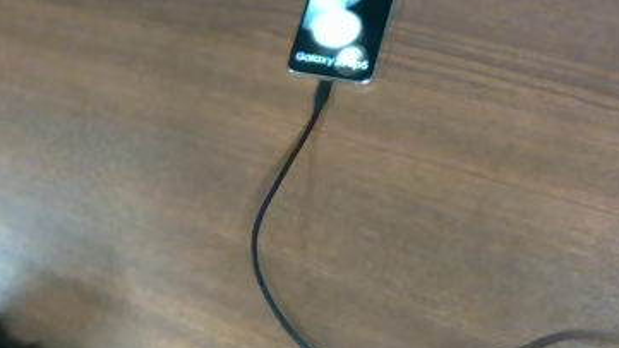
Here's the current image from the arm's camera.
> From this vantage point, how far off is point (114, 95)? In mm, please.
Depth: 497 mm.
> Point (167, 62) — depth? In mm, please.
497 mm from the camera.
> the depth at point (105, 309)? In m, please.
Roughly 0.438 m from the viewpoint.
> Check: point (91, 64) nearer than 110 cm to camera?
Yes.
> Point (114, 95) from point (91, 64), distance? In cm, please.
Roughly 4.4 cm.
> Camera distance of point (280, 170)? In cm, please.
Depth: 44.8 cm.
